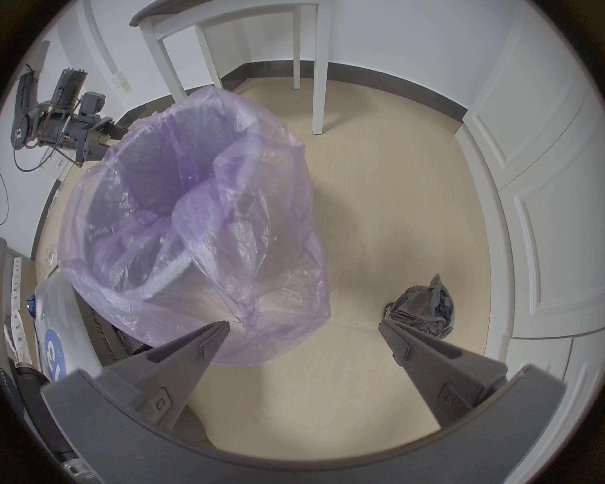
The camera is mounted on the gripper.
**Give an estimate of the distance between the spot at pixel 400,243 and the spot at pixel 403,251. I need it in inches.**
0.7 in

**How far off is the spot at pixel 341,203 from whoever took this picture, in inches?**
14.2 in

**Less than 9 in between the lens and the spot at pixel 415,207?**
No

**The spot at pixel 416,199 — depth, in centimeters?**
36.4 cm

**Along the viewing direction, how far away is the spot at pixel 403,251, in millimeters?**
322 mm

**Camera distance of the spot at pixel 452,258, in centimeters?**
31.3 cm

